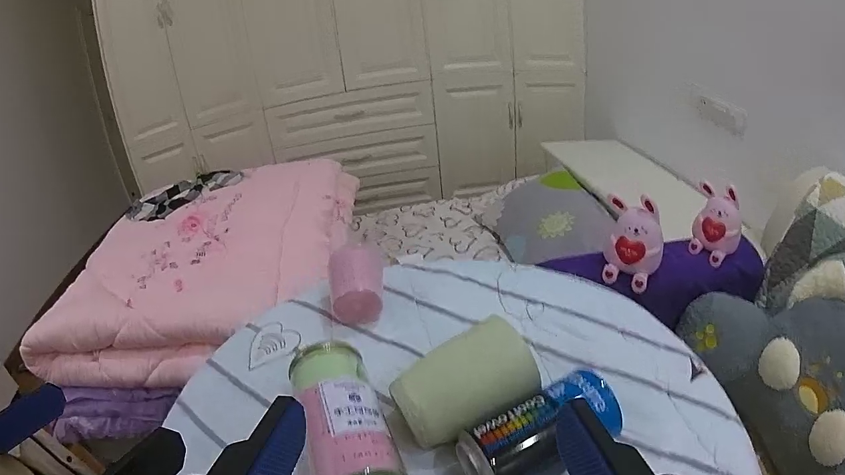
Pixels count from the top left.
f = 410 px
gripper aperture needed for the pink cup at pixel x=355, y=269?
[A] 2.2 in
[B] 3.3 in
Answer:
[A] 2.2 in
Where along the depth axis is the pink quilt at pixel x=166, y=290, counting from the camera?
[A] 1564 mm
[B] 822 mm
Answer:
[B] 822 mm
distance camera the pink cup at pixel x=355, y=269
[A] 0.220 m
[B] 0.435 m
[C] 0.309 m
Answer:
[B] 0.435 m
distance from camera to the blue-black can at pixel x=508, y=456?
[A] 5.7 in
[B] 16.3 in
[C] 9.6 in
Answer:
[C] 9.6 in
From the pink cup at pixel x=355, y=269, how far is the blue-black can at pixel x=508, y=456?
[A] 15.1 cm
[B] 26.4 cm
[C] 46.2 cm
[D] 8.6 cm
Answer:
[B] 26.4 cm
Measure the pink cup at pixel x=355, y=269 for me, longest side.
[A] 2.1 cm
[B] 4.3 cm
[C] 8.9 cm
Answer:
[C] 8.9 cm
